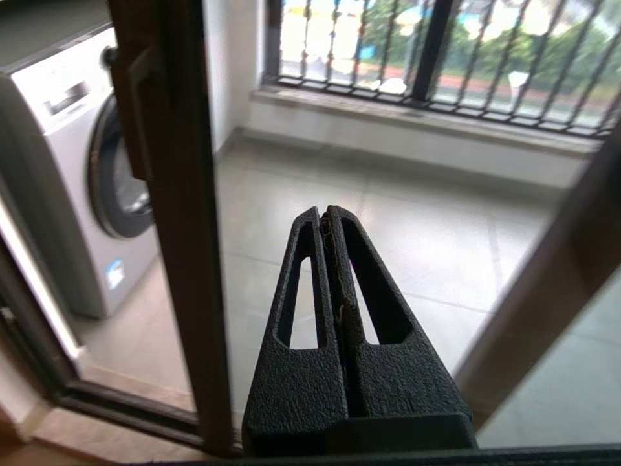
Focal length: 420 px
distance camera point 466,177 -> 2.00m.
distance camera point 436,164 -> 2.06m.
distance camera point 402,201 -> 1.87m.
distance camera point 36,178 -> 1.00m.
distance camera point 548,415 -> 1.26m.
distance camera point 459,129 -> 1.91m.
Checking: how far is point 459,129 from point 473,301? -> 0.81m.
